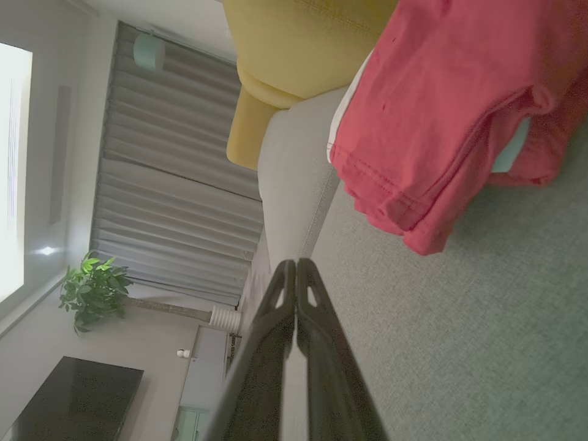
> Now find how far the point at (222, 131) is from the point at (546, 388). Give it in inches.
~152.8 inches
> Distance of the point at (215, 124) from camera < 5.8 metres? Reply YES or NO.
YES
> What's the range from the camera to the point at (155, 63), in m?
~2.994 metres
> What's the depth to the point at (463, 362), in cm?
~15.3 centimetres
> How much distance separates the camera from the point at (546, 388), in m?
~0.117 metres
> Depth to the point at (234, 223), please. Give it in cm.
~404.8 centimetres
